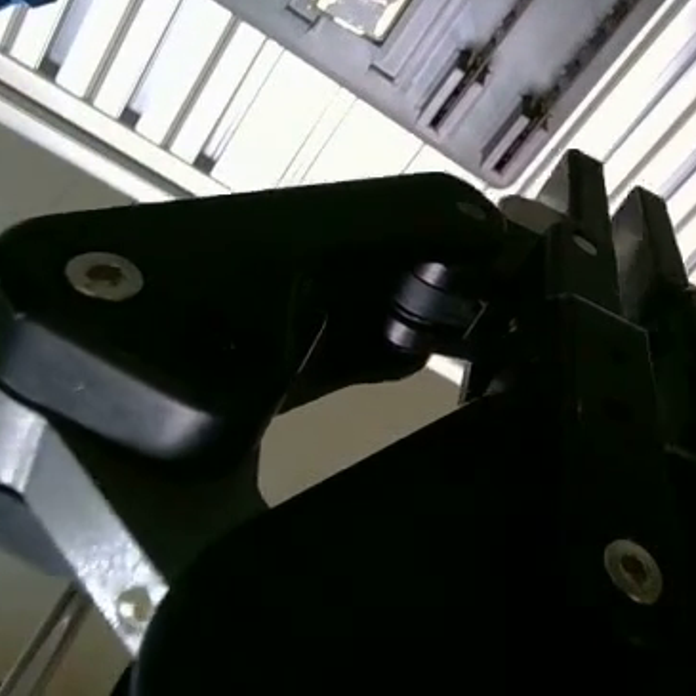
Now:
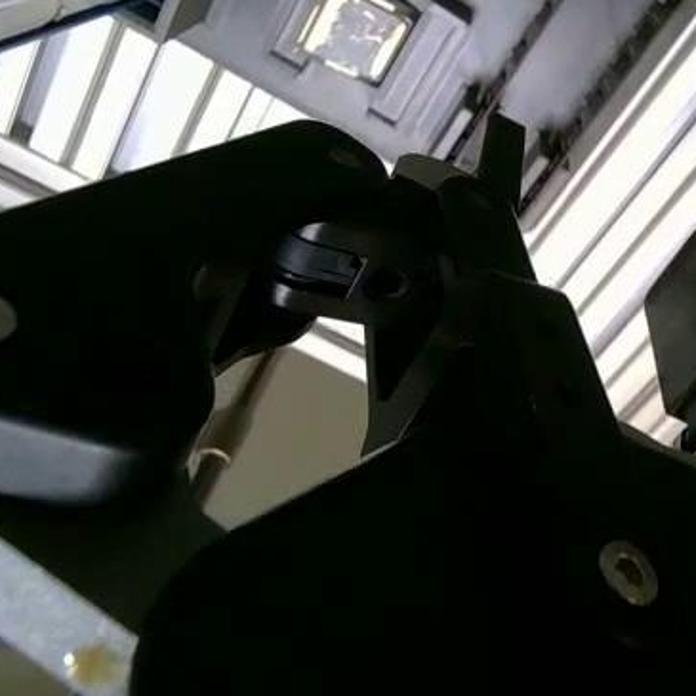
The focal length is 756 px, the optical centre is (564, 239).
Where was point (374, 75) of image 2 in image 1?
[378, 34]
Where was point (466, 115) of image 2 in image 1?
[457, 75]
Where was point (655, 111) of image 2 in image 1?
[626, 84]
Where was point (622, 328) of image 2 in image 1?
hidden
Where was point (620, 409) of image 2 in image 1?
hidden
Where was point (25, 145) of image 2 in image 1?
[52, 81]
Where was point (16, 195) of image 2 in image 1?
[43, 128]
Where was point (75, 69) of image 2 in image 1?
[104, 13]
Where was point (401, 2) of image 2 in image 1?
out of view
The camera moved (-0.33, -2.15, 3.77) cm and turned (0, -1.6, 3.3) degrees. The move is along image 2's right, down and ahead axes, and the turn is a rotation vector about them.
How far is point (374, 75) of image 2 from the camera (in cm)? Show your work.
Same point in image 1: (378, 34)
Lens distortion: small
Without the rotation = (378, 34) rotated by (0, 1.6, -3.3) degrees = (389, 46)
Disparity in y = 46 - 75 = -29 px
Pixels from centre = 46 - 239 = -193 px
Depth = (focal length × move down - pixels from centre × move ahead) / disparity = (756 × (-2.15) - (-193) × 3.77) / (-29) = (-1625.4 - (-727.61)) / (-29) = -897.79 / (-29) = 31.0 cm
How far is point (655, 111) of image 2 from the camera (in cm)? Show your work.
Same point in image 1: (626, 84)
Lens distortion: small
Without the rotation = (626, 84) rotated by (0, 1.6, -3.3) degrees = (638, 80)
Disparity in y = 80 - 111 = -31 px
Pixels from centre = 80 - 239 = -159 px
Depth = (focal length × move down - pixels from centre × move ahead) / disparity = (756 × (-2.15) - (-159) × 3.77) / (-31) = (-1625.4 - (-599.43)) / (-31) = -1025.97 / (-31) = 33.1 cm
